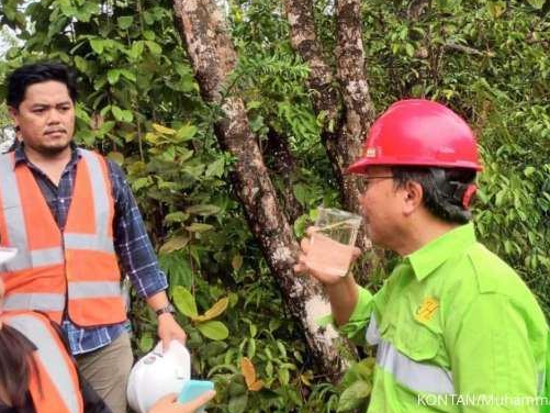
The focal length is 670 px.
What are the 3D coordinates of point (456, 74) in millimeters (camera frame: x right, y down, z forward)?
(1062, -777, 3994)

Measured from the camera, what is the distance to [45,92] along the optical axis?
8.09 ft

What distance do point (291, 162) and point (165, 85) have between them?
2.60 ft

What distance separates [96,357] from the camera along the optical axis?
2.44 metres

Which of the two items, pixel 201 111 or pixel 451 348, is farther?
pixel 201 111

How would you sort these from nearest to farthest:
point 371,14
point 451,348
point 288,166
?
point 451,348
point 288,166
point 371,14

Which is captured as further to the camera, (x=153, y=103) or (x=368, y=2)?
(x=368, y=2)

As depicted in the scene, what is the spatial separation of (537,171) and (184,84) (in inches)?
73.8

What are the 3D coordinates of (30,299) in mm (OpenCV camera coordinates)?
(-858, 325, 2320)

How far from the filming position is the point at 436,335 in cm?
158

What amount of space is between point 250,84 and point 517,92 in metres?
1.77

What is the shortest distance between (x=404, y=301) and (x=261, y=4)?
3.03 metres

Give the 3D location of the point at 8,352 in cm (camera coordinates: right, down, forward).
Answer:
(-62, 34, 154)

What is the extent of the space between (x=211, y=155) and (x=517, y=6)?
243 centimetres

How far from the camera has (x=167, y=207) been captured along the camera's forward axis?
3.36 m

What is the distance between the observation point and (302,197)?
354 cm

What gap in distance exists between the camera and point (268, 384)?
300 cm

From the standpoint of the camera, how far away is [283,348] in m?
3.17

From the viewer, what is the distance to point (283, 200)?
3603mm

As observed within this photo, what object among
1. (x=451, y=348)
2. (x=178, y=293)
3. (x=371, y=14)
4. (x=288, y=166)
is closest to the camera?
(x=451, y=348)

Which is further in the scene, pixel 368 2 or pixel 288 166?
pixel 368 2

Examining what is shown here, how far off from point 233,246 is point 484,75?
1972 mm

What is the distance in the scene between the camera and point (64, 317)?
92.9 inches
